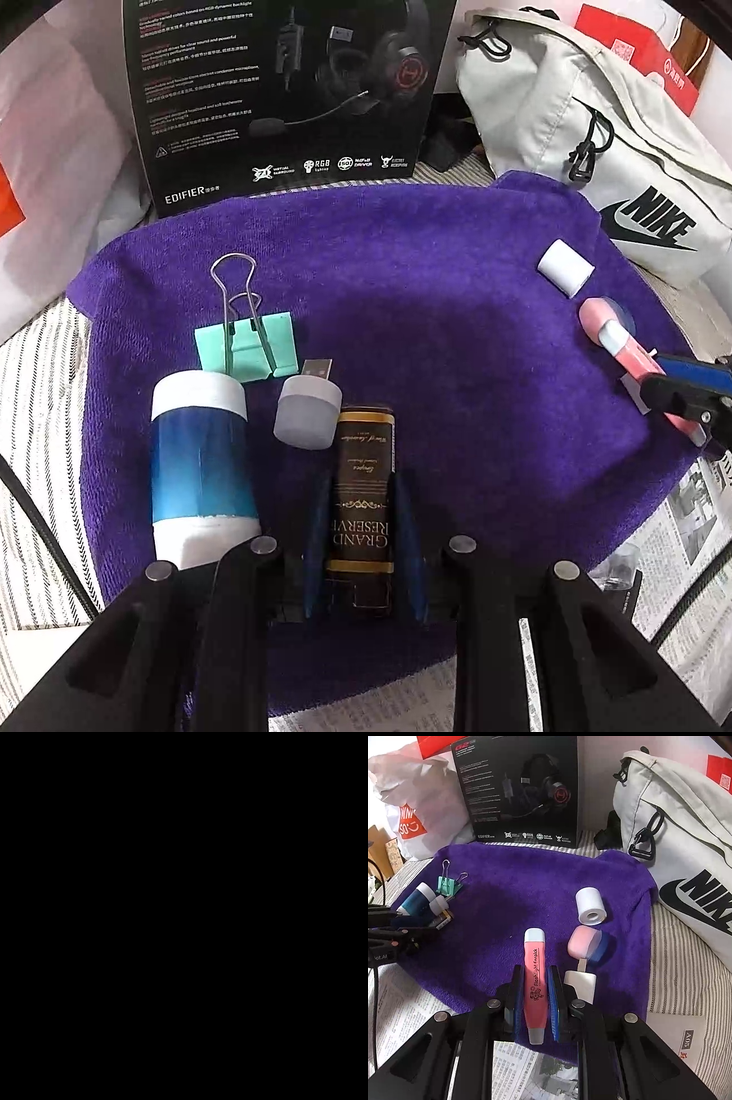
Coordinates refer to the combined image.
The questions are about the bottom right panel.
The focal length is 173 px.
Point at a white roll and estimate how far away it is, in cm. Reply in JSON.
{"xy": [590, 905], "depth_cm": 16.3}
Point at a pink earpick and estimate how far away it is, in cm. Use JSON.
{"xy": [536, 982], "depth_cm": 11.2}
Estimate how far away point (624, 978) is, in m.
0.136
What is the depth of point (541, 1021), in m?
0.098
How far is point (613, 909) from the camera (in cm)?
18.8
